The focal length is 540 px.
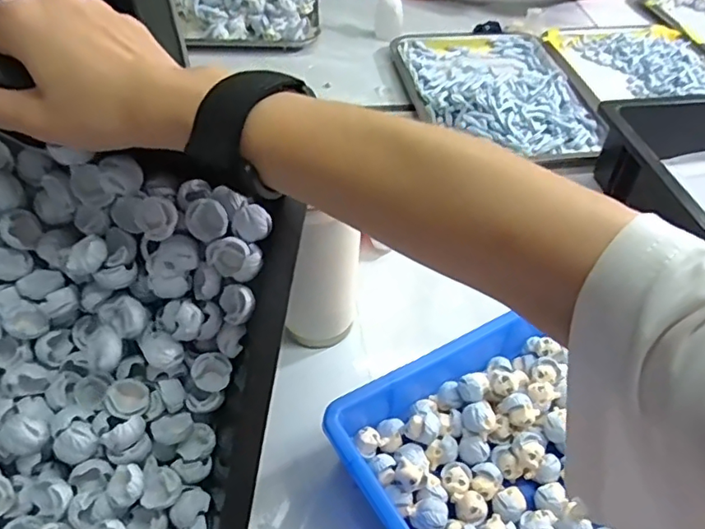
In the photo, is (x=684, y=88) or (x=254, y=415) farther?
(x=684, y=88)

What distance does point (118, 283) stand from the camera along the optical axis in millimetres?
332

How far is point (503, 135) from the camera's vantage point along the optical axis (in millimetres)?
725

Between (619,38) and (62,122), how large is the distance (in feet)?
3.109

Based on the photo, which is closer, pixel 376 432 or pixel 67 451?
pixel 67 451

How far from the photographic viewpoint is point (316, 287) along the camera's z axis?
50.2cm

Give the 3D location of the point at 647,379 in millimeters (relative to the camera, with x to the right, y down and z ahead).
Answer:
(95, 37, 166)

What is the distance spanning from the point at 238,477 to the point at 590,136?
0.658 meters

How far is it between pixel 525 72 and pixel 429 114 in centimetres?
21.7

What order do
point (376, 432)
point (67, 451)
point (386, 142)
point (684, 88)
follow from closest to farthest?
point (386, 142), point (67, 451), point (376, 432), point (684, 88)

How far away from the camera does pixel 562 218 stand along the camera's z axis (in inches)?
7.02

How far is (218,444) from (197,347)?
0.063 meters

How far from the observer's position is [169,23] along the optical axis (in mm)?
492

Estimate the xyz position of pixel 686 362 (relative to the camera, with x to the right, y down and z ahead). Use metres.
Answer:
(0.101, 0.029, 0.156)

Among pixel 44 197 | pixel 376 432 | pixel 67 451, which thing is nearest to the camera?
pixel 67 451

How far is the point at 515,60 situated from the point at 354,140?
782 millimetres

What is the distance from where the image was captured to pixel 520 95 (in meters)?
0.785

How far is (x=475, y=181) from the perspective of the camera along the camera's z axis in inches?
7.51

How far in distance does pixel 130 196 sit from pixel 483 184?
0.731ft

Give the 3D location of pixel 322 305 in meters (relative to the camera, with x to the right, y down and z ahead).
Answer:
(-0.027, 0.039, 0.507)

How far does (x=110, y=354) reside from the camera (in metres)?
0.317

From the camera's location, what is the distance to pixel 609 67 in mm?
894
